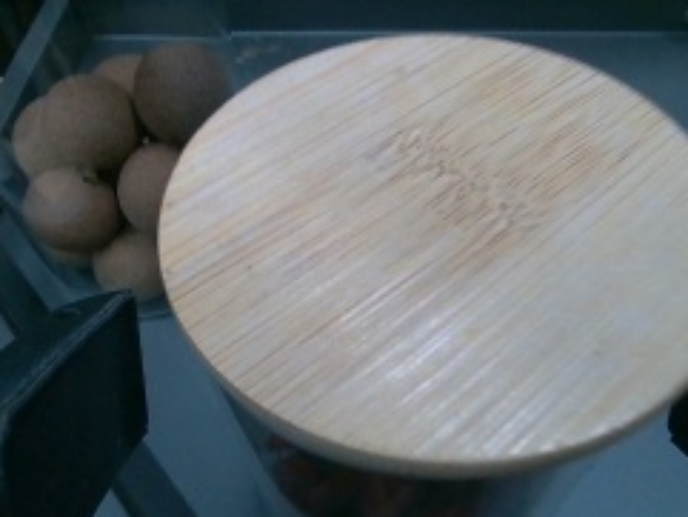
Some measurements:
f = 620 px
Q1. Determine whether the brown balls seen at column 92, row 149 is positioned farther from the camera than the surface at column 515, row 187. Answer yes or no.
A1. Yes

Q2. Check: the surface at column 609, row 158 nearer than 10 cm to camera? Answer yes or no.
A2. Yes

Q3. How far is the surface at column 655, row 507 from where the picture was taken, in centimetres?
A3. 13.2 cm

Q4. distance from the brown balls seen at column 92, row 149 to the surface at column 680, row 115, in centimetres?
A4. 18.6 cm

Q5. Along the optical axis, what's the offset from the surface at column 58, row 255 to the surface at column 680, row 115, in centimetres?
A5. 5.3 cm

